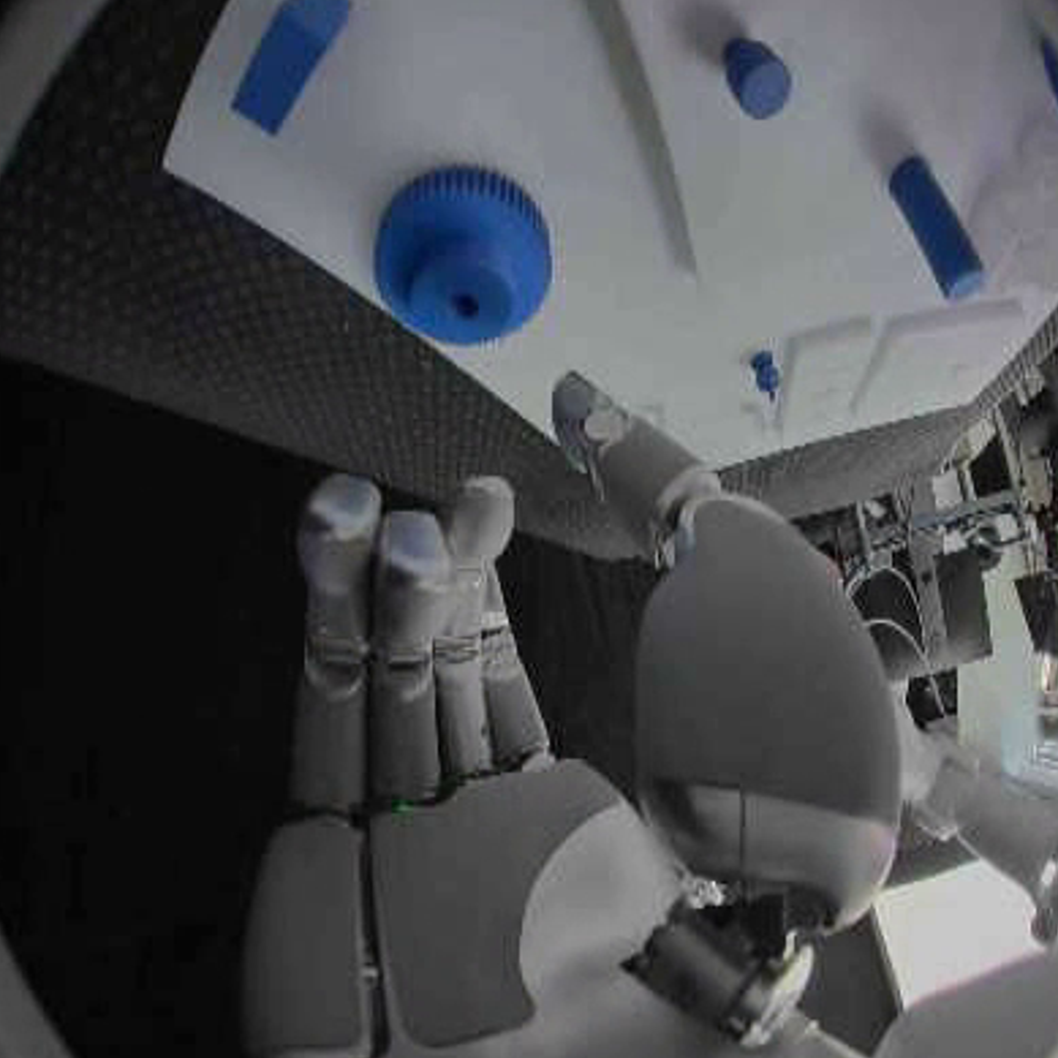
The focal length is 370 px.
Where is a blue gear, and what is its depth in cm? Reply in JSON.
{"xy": [463, 254], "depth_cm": 8.9}
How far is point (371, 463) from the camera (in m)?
0.249
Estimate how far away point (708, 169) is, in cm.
7.5
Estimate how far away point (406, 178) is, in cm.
8.1
